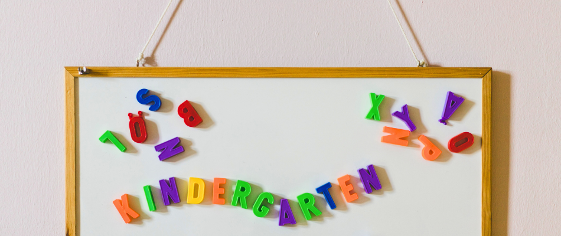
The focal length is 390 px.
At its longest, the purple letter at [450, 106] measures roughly 3.6 centimeters.
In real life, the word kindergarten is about 31.1 centimeters long.
